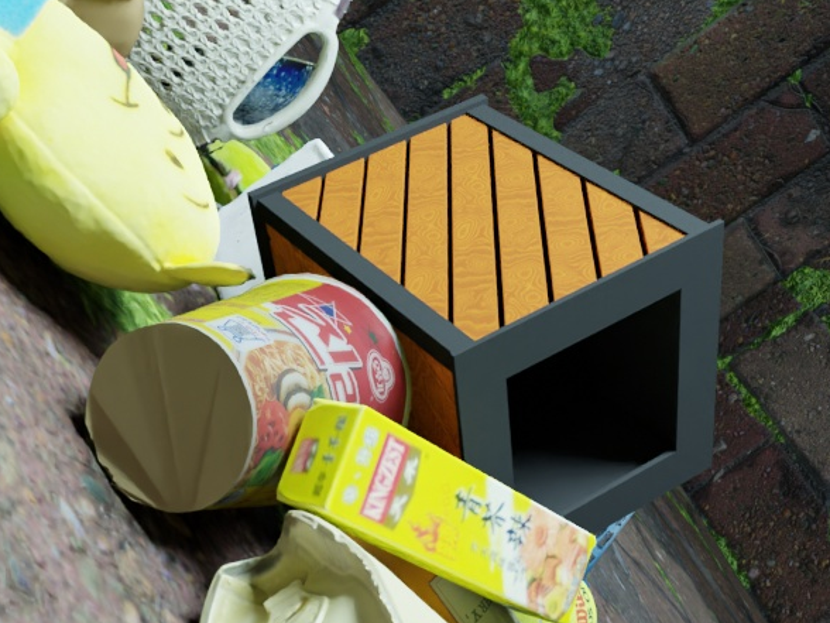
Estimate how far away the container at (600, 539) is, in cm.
103.2
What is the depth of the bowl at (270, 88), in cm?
97.0
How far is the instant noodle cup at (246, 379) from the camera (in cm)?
50.1
